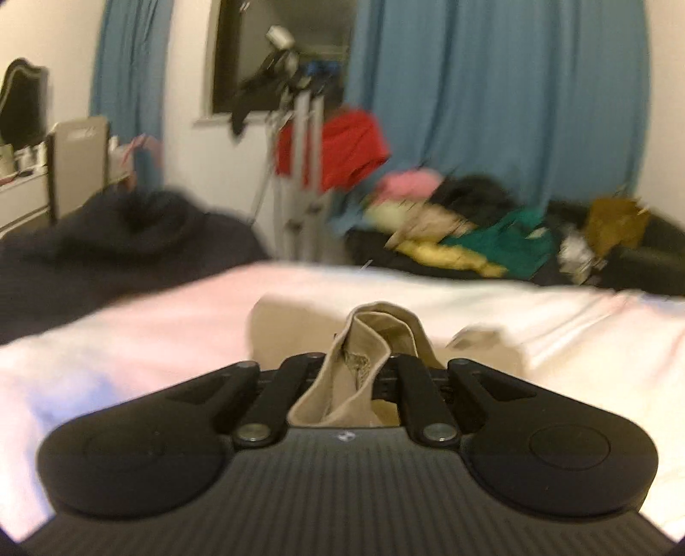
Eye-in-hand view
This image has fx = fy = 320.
At what distance from the camera does pixel (510, 265) appear?
Answer: 0.928 m
At what distance from the camera does pixel (114, 71) appear?
Answer: 1.171 m
At what distance from the camera does pixel (410, 155) appear?
Answer: 1.318 m
At what distance from the camera does pixel (489, 10) appear?
Answer: 1.012 m
At what distance from the camera does pixel (443, 36) appear?
Answer: 1.095 m
At what distance from the camera does pixel (120, 451) appear?
Answer: 0.041 m
